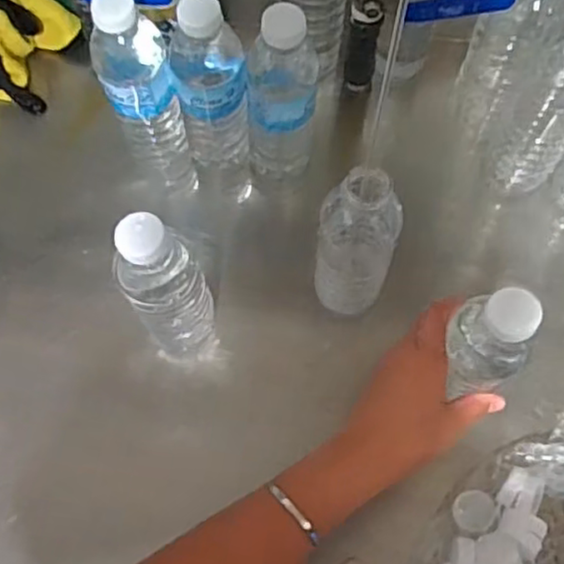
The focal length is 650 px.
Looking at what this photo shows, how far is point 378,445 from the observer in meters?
0.417

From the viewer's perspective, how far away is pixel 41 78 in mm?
699

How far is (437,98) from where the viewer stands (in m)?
0.708

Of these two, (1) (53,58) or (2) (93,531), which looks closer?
(2) (93,531)

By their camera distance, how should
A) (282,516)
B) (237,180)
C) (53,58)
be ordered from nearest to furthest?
1. (282,516)
2. (237,180)
3. (53,58)

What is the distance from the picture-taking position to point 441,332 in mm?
431

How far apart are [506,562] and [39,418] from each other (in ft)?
1.259

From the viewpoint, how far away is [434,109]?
712 millimetres

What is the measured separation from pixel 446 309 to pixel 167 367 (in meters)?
0.245

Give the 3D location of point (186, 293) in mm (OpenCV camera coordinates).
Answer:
(-69, 9, 466)

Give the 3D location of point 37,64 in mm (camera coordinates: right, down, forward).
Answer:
(-256, -225, 691)

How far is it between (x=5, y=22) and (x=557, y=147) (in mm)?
524

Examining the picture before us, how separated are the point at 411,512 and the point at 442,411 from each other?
0.121 m

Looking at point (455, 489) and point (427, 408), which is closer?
point (427, 408)

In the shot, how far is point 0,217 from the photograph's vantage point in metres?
0.662

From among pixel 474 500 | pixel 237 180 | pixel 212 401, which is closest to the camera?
pixel 474 500

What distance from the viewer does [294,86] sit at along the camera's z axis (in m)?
0.518

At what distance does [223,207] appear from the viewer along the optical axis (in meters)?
0.634

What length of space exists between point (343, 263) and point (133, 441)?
23.1cm

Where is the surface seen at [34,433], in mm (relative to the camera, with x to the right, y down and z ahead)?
(-206, 127, 528)

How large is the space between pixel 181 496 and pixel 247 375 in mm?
115

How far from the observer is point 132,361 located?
550 millimetres

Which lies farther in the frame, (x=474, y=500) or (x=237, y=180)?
(x=237, y=180)
